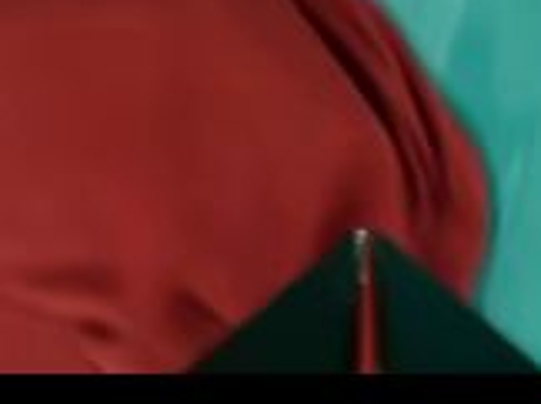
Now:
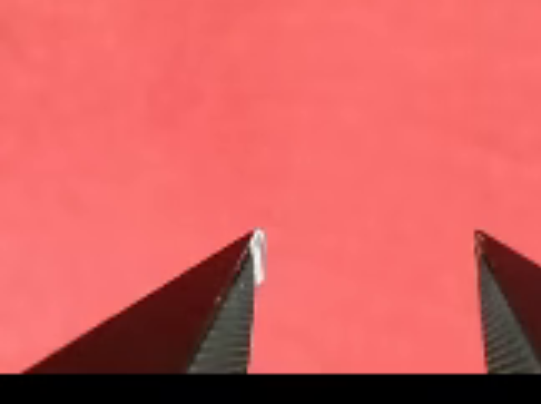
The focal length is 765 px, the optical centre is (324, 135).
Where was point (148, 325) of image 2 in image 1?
on the gripper
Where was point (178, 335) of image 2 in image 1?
on the gripper
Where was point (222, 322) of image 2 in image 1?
on the gripper
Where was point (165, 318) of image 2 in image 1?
on the gripper
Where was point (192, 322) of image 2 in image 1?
on the gripper
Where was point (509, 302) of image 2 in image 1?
on the gripper
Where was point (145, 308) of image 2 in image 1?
on the gripper
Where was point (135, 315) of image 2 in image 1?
on the gripper
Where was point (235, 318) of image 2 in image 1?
on the gripper
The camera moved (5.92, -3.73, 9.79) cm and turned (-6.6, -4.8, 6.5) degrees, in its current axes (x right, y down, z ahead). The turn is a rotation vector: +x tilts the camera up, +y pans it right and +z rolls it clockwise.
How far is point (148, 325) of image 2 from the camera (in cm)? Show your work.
In image 1: it moves with the camera, so can't triangulate
Depth by eye: about 14.4 cm
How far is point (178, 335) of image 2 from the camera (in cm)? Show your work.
In image 1: it moves with the camera, so can't triangulate
Depth by eye: about 14.2 cm
